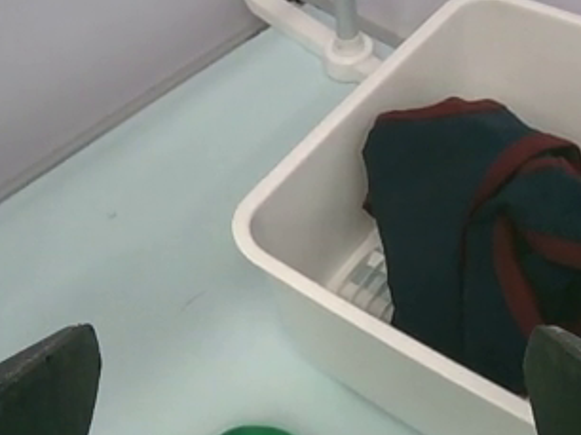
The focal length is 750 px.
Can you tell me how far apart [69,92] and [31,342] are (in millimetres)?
318

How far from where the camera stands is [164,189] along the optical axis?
775mm

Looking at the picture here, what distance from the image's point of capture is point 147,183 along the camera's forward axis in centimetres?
78.2

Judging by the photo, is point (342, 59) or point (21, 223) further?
point (342, 59)

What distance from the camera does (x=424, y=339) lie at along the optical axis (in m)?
0.529

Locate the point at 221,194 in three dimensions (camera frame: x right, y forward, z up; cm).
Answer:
(-7.0, 76.0, 2.2)

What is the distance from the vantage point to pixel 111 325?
2.191 ft

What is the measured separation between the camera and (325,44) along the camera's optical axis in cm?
87.1

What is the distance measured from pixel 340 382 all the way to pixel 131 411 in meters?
0.174

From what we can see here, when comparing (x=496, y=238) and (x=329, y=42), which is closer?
(x=496, y=238)

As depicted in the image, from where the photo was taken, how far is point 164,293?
2.250 ft

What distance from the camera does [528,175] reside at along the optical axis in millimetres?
545

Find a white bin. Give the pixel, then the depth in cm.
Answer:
[272,208], 53.3 cm

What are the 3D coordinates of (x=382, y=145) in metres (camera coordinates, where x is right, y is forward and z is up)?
(0.070, 0.564, 0.054)

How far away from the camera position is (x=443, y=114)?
587 mm

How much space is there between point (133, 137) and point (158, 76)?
0.445ft

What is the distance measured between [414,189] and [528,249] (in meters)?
0.094

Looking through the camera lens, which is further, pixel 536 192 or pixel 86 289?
pixel 86 289
